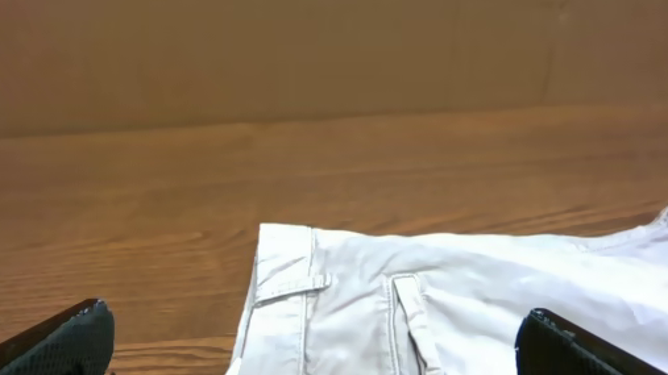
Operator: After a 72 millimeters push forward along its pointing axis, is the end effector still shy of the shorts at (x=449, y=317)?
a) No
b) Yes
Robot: b
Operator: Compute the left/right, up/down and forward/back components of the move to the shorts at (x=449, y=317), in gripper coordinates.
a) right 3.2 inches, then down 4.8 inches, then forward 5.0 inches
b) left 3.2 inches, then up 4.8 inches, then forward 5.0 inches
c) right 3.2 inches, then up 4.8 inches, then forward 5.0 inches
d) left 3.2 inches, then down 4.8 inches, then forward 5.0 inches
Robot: a
